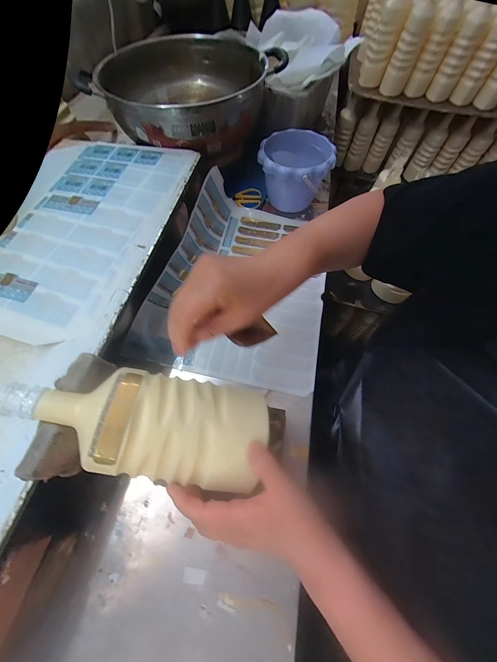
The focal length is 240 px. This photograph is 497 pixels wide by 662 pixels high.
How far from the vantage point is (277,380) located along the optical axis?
397 mm

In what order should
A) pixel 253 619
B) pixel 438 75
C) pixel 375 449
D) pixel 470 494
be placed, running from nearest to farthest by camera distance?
pixel 470 494 < pixel 375 449 < pixel 253 619 < pixel 438 75

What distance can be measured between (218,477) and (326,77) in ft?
2.826

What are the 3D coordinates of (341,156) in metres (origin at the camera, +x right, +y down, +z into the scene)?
(0.426, -0.802, 1.096)

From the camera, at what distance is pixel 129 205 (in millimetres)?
387

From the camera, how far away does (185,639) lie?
271 mm

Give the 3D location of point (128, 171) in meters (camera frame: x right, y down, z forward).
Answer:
(-0.214, -0.285, 0.424)

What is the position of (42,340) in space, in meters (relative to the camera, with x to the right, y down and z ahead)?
(-0.250, 0.011, 0.290)

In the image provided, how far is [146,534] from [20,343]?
293mm

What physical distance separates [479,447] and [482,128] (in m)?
1.326

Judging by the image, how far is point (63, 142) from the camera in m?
0.477

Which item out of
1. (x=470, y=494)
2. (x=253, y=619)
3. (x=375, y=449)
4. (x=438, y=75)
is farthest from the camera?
(x=438, y=75)

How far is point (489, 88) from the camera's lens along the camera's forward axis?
0.811 metres

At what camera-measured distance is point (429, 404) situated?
0.683 ft

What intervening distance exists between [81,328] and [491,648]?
44.3 cm

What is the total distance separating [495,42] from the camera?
2.579 ft

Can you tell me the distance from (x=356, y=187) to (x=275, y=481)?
1213 millimetres

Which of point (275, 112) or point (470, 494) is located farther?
point (275, 112)

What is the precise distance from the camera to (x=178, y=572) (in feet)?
0.968

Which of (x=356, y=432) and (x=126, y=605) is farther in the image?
(x=126, y=605)

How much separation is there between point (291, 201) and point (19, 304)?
1.765ft

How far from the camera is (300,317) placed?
445 mm

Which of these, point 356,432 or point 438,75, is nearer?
point 356,432
